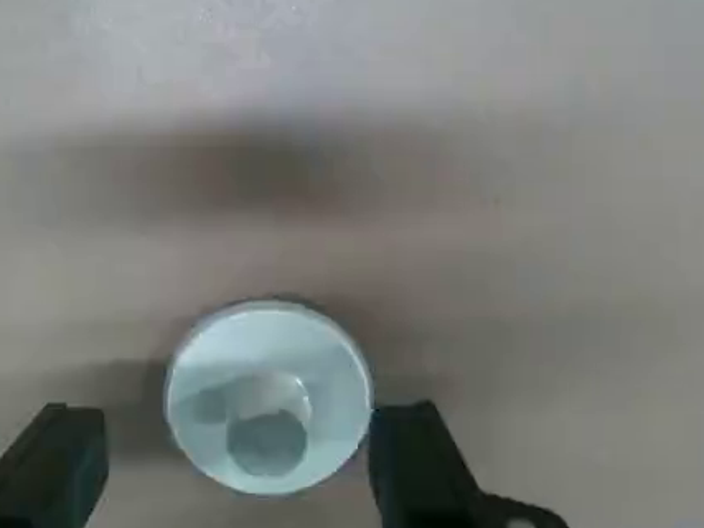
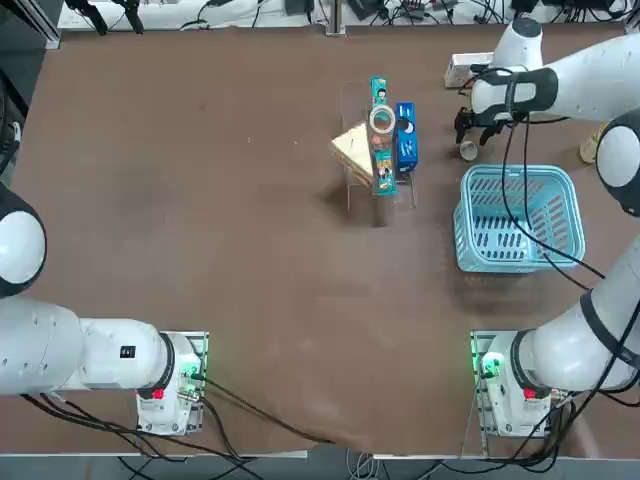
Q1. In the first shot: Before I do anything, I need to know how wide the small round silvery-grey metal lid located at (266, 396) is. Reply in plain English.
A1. About 6 centimetres, judging by the image.

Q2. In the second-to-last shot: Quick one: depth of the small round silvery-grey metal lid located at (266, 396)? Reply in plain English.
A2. Somewhere near 19 centimetres.

